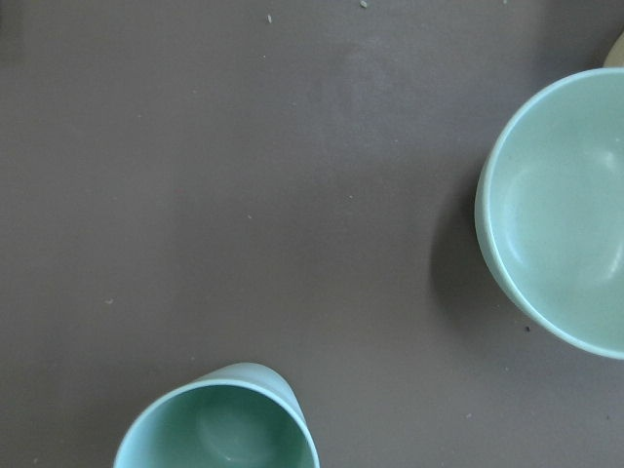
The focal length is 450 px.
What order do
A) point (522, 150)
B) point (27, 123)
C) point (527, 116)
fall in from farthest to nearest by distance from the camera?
point (27, 123) → point (522, 150) → point (527, 116)

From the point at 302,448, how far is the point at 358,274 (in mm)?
96

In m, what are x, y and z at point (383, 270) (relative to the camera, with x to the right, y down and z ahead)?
(0.040, 0.022, 0.257)

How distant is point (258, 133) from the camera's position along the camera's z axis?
0.863 feet

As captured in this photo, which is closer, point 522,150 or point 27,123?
point 522,150

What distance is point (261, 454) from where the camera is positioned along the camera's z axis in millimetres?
244

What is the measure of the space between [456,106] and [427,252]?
88 mm

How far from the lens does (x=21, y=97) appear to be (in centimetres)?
26.3

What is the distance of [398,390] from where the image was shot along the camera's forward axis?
251mm

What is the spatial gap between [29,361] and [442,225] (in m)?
0.244

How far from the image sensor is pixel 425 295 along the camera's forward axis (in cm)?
25.6

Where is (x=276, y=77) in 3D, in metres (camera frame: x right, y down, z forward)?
(-0.022, -0.091, 0.266)

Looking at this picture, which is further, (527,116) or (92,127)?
(92,127)

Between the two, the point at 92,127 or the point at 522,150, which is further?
the point at 92,127

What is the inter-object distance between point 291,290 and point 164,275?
2.84 inches

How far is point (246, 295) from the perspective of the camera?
10.02 inches

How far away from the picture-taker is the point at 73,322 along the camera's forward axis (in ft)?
0.827

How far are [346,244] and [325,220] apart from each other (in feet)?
0.060

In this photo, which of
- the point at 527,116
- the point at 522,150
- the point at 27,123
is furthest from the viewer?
the point at 27,123

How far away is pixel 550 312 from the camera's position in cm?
23.1

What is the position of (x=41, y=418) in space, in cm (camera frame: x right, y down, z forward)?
(-15.0, 10.3, 24.7)

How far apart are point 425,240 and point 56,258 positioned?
8.28 inches

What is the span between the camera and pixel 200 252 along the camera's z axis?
256mm
